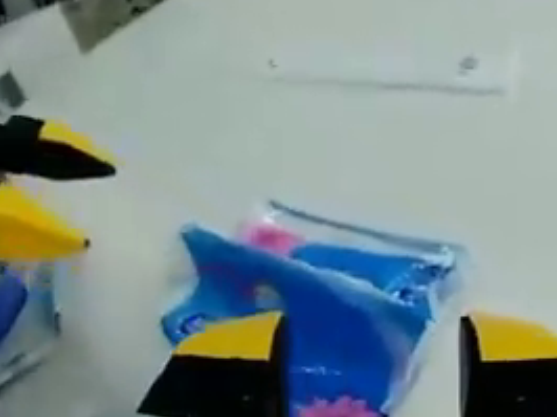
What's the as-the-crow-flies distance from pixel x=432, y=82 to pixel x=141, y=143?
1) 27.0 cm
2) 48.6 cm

1

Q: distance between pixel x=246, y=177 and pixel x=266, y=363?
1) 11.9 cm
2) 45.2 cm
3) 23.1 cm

3

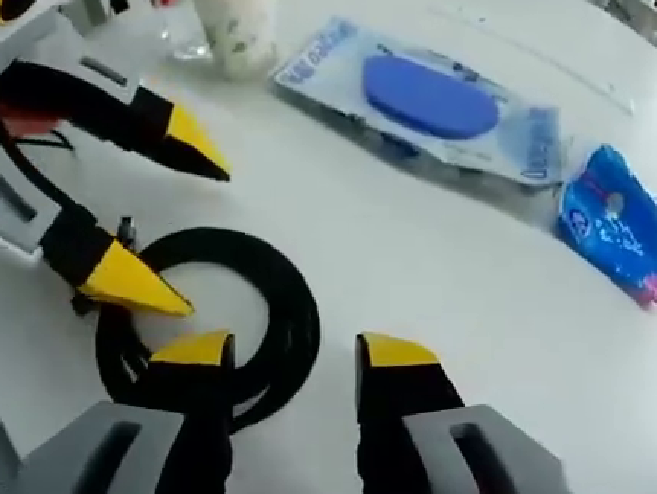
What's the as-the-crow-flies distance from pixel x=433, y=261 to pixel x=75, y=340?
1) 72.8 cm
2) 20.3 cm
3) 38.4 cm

2

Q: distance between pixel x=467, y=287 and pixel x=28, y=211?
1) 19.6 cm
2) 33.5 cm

1

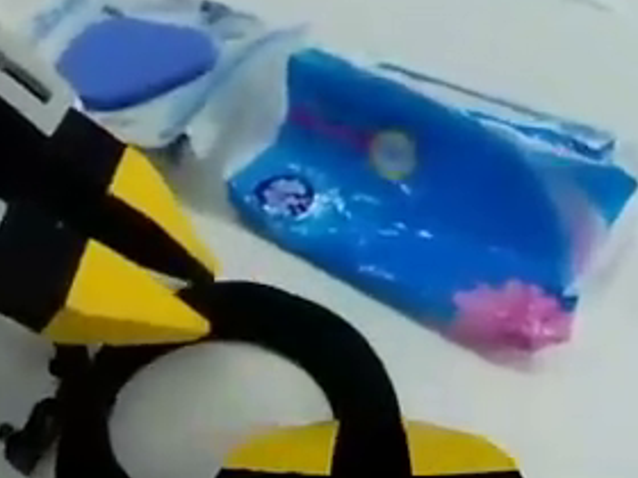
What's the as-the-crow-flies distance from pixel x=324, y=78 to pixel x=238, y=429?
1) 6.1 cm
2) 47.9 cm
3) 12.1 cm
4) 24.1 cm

3

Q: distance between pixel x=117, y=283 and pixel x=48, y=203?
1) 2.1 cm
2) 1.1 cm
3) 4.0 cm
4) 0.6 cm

3

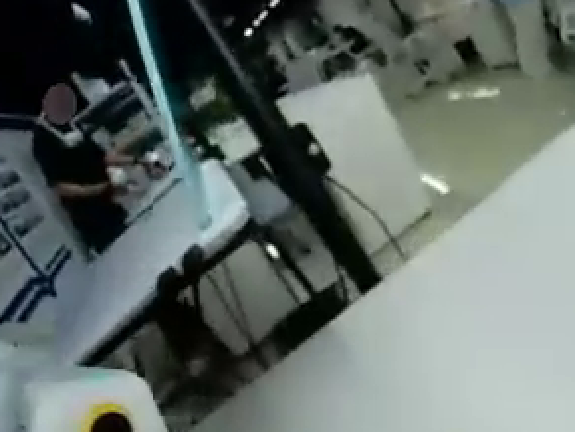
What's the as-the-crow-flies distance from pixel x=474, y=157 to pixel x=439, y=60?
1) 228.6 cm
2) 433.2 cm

1

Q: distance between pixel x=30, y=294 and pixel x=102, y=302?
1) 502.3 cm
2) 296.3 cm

2

